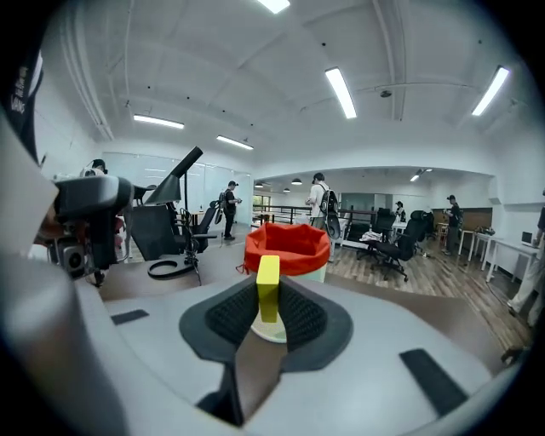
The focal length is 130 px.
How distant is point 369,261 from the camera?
210.0 cm

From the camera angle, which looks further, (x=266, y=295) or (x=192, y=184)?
(x=192, y=184)

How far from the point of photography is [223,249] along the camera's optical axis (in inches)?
29.59

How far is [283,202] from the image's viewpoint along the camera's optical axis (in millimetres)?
5443

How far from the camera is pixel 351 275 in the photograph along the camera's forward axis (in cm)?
164.5

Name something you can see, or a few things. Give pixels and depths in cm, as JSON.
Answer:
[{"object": "container", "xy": [286, 247], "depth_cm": 33.6}]

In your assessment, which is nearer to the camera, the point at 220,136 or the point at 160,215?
the point at 160,215

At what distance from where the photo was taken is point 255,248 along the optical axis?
247 millimetres

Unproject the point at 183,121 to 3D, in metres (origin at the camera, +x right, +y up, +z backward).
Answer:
(-2.741, 2.876, -2.974)

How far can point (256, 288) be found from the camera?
9.5 centimetres

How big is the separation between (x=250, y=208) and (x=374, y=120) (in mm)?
5184

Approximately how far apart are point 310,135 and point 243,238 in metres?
3.886

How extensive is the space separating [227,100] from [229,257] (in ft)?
12.726

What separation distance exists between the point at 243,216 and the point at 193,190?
7.496 ft

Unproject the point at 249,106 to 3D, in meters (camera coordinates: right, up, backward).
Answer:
(-0.623, 2.949, -2.854)

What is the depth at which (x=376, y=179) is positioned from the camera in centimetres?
369.2

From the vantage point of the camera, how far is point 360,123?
8.533 ft

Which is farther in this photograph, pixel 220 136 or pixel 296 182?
pixel 296 182
